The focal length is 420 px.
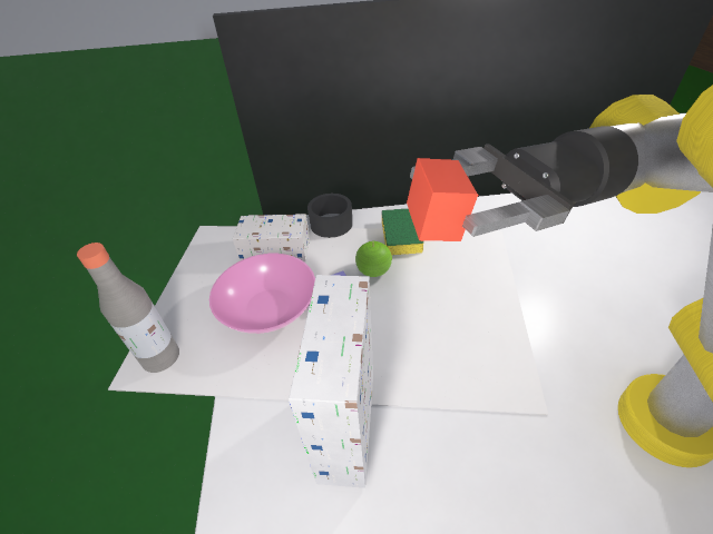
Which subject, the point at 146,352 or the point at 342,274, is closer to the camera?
the point at 146,352

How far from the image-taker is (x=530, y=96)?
1.127m

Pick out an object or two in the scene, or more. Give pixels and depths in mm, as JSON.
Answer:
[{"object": "bottle", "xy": [129, 312], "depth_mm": 563}, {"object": "sponge", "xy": [400, 233], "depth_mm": 821}, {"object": "bowl", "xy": [262, 293], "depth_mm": 761}]

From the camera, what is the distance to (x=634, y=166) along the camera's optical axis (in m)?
0.380

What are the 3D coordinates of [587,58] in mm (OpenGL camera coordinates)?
(593, 536, -1073)

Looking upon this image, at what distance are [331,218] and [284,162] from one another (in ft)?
1.405

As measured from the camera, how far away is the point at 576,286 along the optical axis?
744 mm

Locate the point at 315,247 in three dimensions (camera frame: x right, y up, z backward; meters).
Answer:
(-0.083, 0.040, -0.850)

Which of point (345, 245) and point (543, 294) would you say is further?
point (345, 245)

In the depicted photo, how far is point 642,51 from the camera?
42.37 inches

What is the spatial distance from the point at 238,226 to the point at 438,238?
57.1 centimetres

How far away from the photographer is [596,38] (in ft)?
3.415

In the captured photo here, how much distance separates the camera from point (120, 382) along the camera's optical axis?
0.646 metres

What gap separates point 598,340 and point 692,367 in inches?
8.10

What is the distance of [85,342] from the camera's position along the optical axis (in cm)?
162.3

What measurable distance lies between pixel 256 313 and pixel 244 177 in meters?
1.867

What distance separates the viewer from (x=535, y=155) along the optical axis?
14.22 inches

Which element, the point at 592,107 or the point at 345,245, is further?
the point at 592,107
